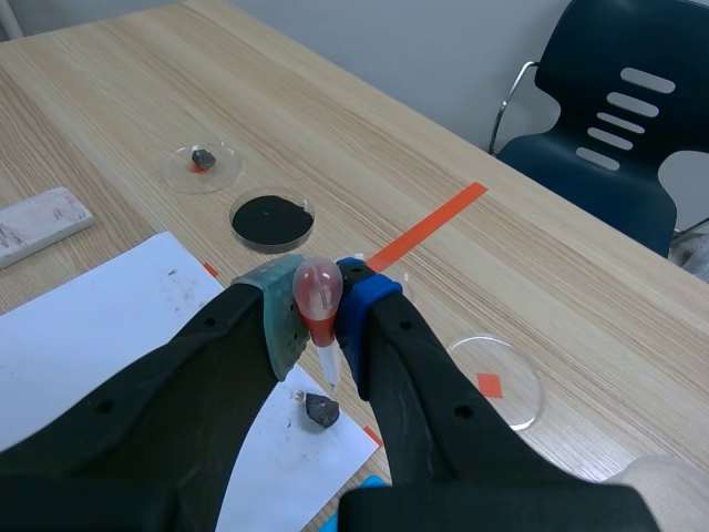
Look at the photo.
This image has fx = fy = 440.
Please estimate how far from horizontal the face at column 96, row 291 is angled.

1 degree.

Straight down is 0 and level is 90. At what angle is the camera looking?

38 degrees.

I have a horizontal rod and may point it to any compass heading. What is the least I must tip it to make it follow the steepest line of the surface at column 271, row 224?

2 degrees.

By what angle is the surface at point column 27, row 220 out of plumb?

88 degrees.

